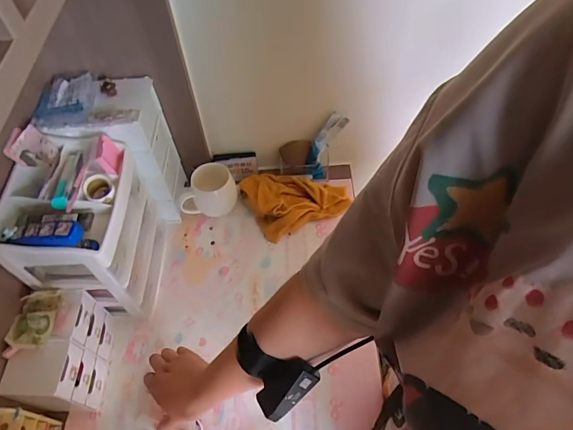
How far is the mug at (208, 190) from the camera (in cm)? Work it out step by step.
Edges: (180, 197), (237, 197)
Physical size: about 11.7 cm
Size in the image = 237 - 180 = 57 px
Focal length: about 390 px
Depth = focal length * physical size / size in the image = 390 * 11.7 / 57 = 80.1 cm
